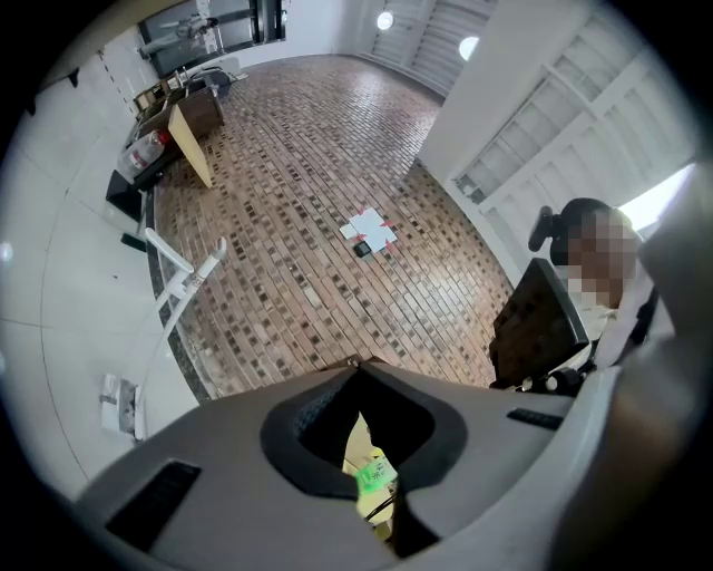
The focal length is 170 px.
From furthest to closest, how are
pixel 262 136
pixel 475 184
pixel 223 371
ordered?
pixel 475 184, pixel 262 136, pixel 223 371

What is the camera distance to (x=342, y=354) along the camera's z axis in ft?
2.865

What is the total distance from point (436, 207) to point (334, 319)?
45.68 inches

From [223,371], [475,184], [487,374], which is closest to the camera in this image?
[223,371]

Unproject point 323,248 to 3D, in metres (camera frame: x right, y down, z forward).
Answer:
(-0.209, -0.206, 0.996)

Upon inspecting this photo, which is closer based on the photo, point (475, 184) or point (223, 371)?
point (223, 371)

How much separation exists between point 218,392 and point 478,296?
1.832 m

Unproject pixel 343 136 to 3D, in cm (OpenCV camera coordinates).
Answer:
(-13.5, -137.0, 128.9)

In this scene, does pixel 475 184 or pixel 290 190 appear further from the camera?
pixel 475 184

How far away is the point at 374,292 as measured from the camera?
38.71 inches

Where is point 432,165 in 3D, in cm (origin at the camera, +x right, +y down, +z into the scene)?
(69.3, -108.1, 130.1)

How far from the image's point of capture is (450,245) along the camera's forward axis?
1.167 m

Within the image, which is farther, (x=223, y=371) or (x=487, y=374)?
(x=487, y=374)

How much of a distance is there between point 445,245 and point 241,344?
1475 mm

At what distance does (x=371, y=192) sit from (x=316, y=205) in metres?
0.418

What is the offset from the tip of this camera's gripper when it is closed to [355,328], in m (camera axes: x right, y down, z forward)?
(-0.020, 0.206, 0.808)

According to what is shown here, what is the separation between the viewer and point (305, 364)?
32.60 inches

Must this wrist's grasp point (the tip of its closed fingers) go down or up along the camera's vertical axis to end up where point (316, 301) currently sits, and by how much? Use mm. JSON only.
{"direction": "down", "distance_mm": 56}

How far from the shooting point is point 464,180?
136.8 cm

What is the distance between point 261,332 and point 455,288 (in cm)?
126.3

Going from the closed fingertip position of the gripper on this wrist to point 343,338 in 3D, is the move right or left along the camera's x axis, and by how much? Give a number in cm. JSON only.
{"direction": "left", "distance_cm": 8.7}

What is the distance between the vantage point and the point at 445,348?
3.209 feet

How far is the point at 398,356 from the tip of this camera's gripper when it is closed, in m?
0.923

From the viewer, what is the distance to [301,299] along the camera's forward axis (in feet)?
2.971

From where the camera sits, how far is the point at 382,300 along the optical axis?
3.215ft

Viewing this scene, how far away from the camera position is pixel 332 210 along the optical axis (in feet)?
3.507

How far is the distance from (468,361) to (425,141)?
6.143 ft
